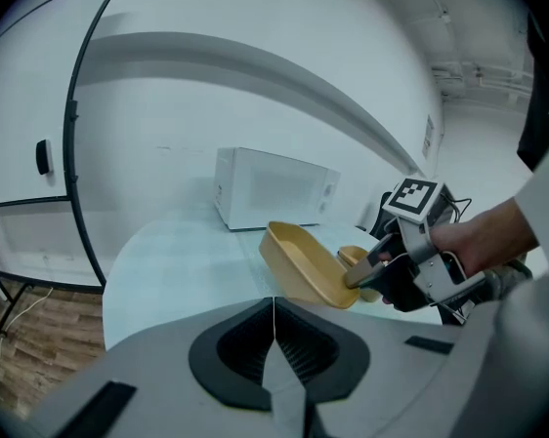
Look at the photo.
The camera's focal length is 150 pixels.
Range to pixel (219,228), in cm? 47.1cm from the camera.
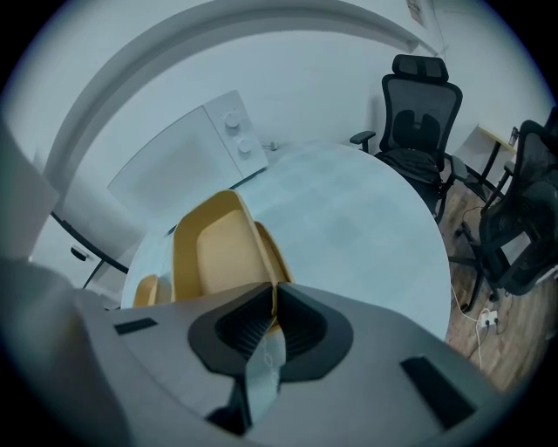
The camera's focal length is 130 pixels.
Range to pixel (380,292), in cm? 13.4cm from the camera.
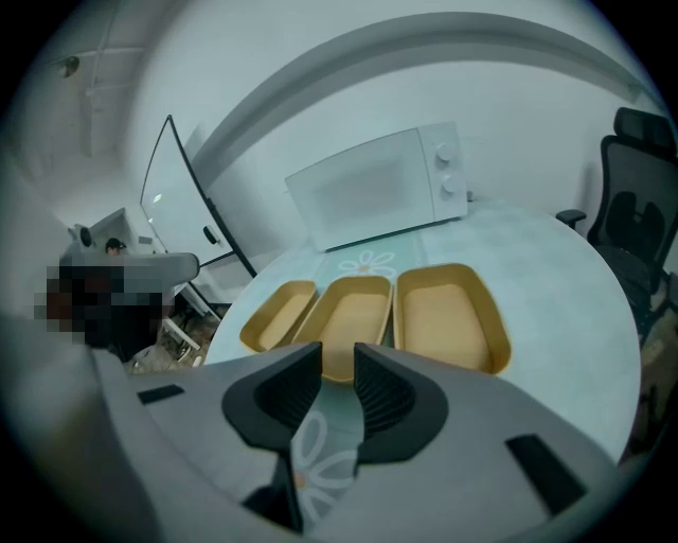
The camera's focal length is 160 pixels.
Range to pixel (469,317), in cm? 17.0cm from the camera.
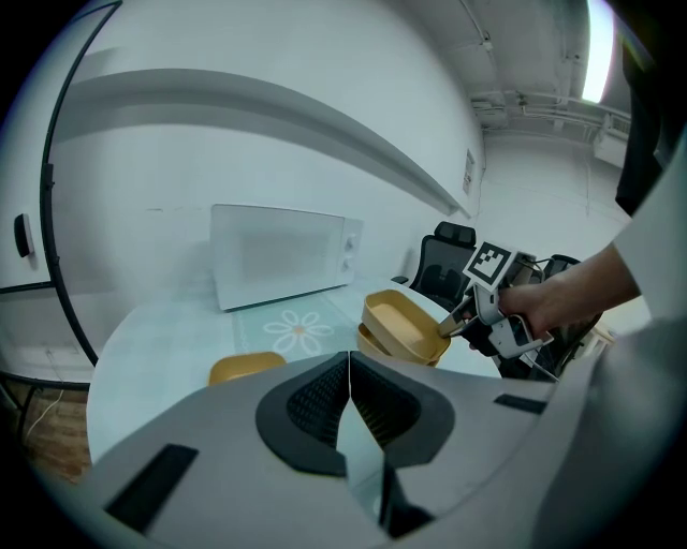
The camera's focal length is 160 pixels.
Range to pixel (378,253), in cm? 124.8cm from the camera.
